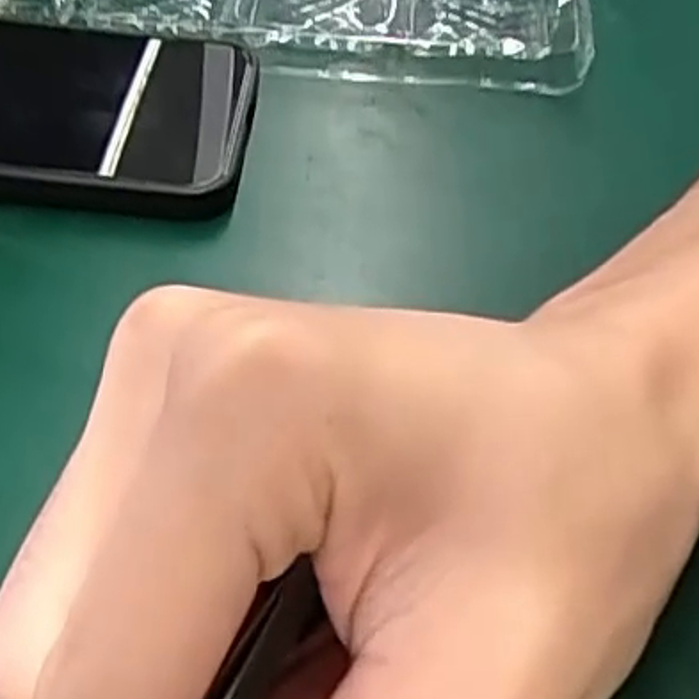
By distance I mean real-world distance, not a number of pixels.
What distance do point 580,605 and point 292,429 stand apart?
0.168 ft

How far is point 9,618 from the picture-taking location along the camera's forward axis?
0.486ft

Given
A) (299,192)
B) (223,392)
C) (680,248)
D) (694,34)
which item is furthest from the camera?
(694,34)

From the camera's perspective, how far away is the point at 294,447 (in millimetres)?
136

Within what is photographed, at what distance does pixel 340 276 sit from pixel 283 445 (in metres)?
0.147

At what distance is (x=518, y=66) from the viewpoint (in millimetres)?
346

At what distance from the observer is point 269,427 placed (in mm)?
135

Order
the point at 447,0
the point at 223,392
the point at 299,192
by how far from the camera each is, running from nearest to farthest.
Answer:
the point at 223,392 < the point at 299,192 < the point at 447,0

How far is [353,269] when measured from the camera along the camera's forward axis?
280 mm

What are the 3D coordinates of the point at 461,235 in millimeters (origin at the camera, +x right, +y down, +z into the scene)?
(31, -32, 293)

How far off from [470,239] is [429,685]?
16.9 centimetres

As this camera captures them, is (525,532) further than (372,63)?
No

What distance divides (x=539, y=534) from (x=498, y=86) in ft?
0.718

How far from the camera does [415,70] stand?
0.341 meters

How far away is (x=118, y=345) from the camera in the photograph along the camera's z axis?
159 millimetres

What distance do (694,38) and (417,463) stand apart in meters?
0.348

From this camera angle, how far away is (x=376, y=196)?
297mm

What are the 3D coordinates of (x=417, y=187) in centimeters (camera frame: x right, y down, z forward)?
(1.9, -4.7, 30.1)

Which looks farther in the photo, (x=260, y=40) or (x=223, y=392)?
(x=260, y=40)

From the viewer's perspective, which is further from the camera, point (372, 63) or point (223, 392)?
point (372, 63)

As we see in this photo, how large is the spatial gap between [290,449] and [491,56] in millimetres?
244

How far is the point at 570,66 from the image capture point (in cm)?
34.0

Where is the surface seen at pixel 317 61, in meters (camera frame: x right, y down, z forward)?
(-0.011, -0.096, 0.342)
